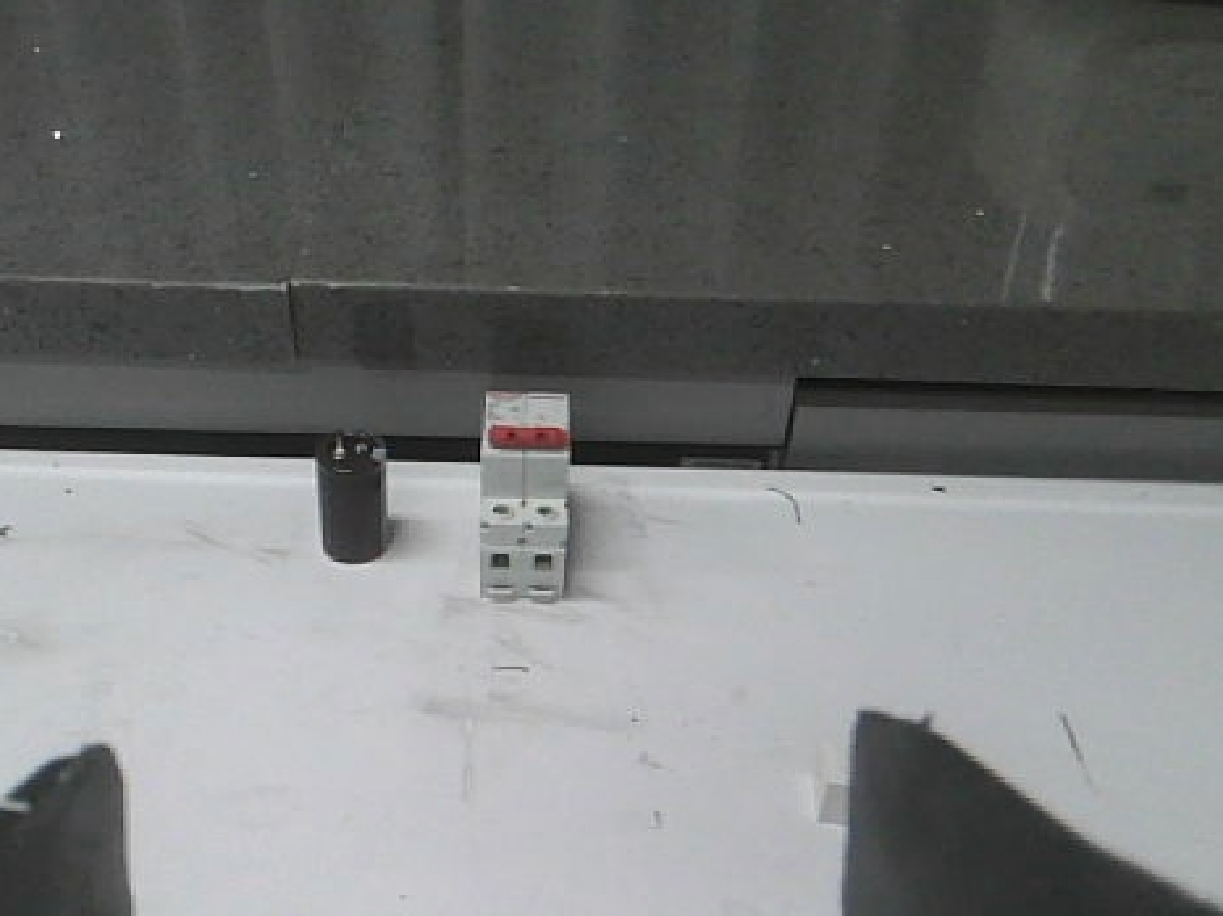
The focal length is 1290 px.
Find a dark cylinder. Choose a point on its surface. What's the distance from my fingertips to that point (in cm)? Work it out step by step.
Where the fingertips would meet: at (505, 841), depth ≈ 11.7 cm
Dark cylinder: at (350, 458), depth ≈ 53.4 cm
Forward = object depth − fingertip depth = 53.4 − 11.7 = 41.7 cm
Right of the fingertips ≈ -5.3 cm
Down from the fingertips ≈ -4.4 cm
Distance = √(forward² + right² + down²) = √(41.7² + (-5.3)² + (-4.4)²) = 42.3 cm
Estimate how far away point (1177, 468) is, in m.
0.610
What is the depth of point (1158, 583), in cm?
55.1
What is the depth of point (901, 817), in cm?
10.5
